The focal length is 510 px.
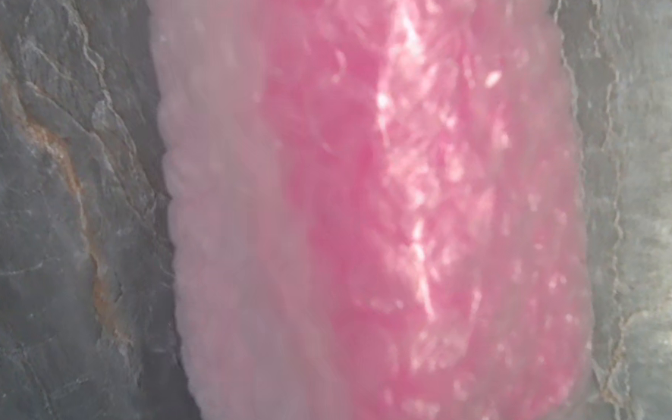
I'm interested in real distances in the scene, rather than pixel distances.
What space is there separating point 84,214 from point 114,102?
1.64 inches

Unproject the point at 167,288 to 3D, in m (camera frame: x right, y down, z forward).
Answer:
(-0.061, 0.027, 0.191)

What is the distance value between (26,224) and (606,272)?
20.8 centimetres

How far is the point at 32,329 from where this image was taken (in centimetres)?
21.1

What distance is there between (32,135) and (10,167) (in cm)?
1.6

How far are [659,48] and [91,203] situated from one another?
194 mm

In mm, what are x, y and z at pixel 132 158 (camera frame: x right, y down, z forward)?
(-73, -18, 187)

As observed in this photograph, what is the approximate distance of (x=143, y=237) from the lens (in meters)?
0.19

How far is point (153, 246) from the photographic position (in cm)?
19.0

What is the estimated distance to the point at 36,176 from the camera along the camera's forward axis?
7.87 inches

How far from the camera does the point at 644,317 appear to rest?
14.8 cm

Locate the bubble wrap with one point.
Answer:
(226, 129)

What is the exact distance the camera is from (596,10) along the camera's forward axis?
140 mm

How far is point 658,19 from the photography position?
0.446 feet

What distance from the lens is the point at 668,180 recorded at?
14.1 centimetres
